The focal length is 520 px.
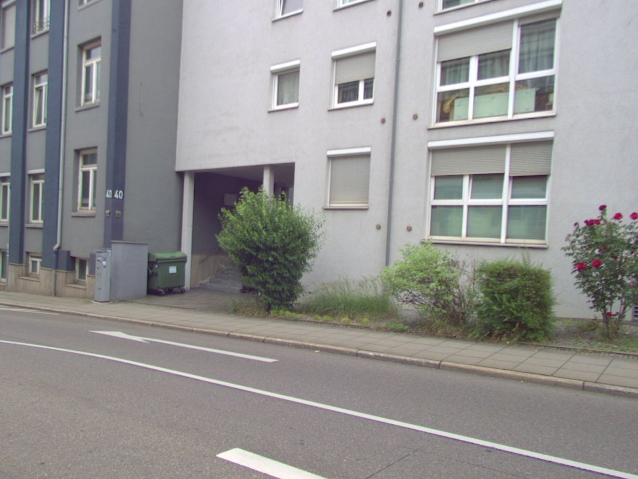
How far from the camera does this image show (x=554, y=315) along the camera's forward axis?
9693mm

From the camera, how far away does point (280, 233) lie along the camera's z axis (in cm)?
1235

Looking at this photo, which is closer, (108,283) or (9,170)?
(108,283)

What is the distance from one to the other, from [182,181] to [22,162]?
7.24 m

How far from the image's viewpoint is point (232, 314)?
44.1 feet

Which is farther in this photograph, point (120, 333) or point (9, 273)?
point (9, 273)

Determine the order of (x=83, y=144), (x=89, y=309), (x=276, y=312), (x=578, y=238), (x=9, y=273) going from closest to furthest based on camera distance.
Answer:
(x=578, y=238) < (x=276, y=312) < (x=89, y=309) < (x=83, y=144) < (x=9, y=273)

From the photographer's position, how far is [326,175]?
15053 millimetres

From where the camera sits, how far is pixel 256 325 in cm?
1155

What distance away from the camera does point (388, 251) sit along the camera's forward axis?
13.7 m

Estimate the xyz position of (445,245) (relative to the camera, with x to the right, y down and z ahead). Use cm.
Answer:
(299, 15, 1299)

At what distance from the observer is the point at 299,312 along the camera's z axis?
43.1 feet

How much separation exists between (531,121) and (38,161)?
689 inches

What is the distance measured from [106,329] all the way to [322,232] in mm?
6553

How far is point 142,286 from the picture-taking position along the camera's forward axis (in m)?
16.9

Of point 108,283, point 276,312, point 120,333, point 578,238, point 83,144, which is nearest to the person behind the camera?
point 120,333

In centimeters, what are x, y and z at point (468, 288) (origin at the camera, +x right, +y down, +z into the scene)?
(286, 92, 1051)

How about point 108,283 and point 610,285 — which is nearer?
point 610,285

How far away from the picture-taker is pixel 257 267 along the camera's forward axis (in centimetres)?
1271

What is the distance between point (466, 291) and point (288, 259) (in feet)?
14.3

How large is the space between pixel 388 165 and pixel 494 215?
9.45ft

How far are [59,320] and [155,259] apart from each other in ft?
14.9

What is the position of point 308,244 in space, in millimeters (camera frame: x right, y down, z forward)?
(-275, 122, 13248)
